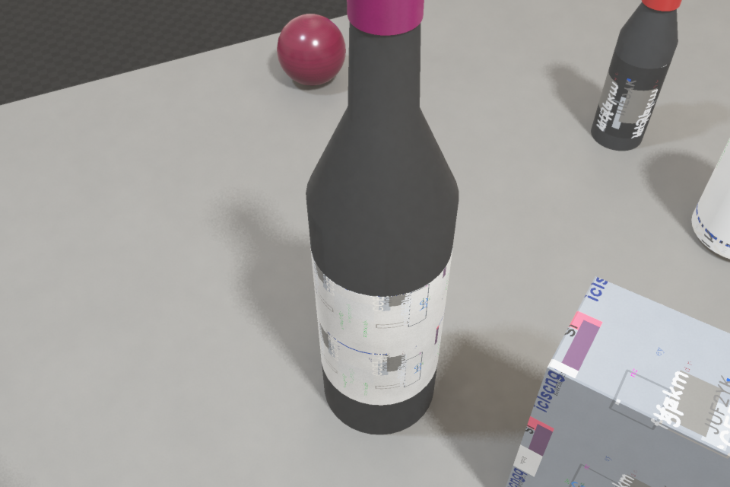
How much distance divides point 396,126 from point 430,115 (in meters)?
0.393

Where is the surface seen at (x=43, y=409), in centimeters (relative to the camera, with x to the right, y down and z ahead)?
(-21.7, 11.2, 48.5)

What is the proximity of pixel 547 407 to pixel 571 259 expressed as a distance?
9.82 inches

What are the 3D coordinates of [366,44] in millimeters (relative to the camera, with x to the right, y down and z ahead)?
(1, -77, 279)

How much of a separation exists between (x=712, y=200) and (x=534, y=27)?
32.4 cm

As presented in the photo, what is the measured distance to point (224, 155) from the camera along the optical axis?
653 millimetres

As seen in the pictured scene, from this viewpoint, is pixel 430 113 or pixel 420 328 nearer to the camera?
pixel 420 328

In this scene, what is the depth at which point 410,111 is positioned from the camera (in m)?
0.305

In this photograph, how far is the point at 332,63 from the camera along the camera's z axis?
2.246 ft

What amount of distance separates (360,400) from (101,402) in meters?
0.183

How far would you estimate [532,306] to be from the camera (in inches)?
21.24

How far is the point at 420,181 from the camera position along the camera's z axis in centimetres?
32.3

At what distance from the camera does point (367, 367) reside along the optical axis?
411mm

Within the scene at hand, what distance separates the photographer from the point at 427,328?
15.62 inches

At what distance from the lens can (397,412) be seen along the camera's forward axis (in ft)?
1.482

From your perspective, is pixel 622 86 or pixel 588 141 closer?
pixel 622 86

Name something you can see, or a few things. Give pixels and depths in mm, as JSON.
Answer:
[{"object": "bottle", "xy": [382, 230], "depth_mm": 328}]

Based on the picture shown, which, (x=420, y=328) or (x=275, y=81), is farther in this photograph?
(x=275, y=81)
